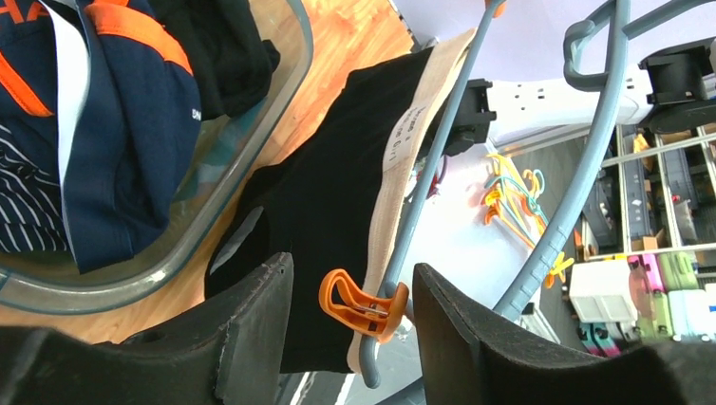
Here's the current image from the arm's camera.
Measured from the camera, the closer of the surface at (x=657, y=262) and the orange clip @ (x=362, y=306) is the orange clip @ (x=362, y=306).
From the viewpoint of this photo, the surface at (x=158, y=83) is 26 cm away.
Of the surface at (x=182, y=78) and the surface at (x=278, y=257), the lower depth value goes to the surface at (x=278, y=257).
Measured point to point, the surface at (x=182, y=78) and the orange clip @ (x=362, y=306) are 22 cm apart.
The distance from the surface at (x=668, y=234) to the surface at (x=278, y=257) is 518 cm.
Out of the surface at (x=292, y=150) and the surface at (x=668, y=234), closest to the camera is the surface at (x=292, y=150).
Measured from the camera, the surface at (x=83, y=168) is 24 cm away.
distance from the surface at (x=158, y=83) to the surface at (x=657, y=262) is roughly 495 cm
